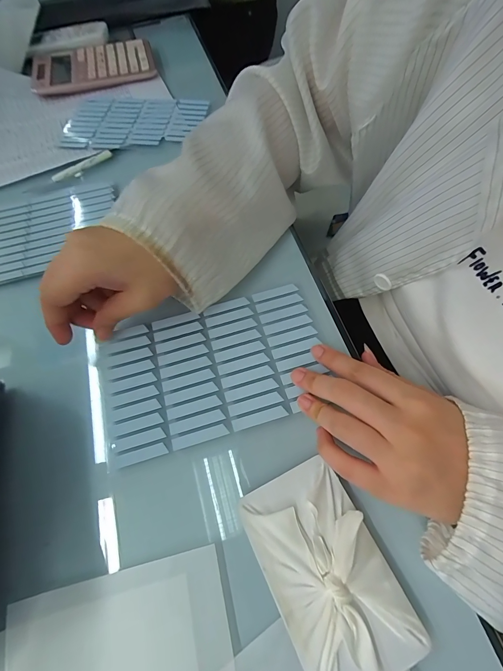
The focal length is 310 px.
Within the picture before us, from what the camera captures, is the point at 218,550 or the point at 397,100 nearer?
the point at 218,550

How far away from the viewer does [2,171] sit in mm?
402

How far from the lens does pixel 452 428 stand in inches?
7.42

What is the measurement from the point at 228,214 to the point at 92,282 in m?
0.113

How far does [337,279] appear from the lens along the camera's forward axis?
341mm

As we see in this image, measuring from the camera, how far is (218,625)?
0.186 meters

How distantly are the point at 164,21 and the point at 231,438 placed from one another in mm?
708

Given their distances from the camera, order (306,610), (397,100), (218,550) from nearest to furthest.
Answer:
(306,610), (218,550), (397,100)

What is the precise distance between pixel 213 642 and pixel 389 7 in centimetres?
40.7

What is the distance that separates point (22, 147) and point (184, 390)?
1.380 feet

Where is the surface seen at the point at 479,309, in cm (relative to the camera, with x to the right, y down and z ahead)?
(15.6, -1.8, 21.3)

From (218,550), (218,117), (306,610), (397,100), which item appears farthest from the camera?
(218,117)

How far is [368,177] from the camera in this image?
0.328 m

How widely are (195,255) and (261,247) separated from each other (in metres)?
0.077

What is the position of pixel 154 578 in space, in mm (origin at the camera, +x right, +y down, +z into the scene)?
(-61, 154, 197)

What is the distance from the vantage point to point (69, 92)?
46.5 centimetres

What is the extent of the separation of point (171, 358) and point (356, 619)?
210 mm

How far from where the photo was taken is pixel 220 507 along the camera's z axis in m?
0.213

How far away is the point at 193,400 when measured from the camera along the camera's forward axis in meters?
0.247

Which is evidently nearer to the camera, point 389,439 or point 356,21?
point 389,439

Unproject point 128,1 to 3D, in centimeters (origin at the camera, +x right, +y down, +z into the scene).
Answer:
(-21.2, -57.7, 53.7)

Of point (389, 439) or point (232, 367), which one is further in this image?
point (232, 367)

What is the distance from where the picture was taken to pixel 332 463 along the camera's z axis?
201mm
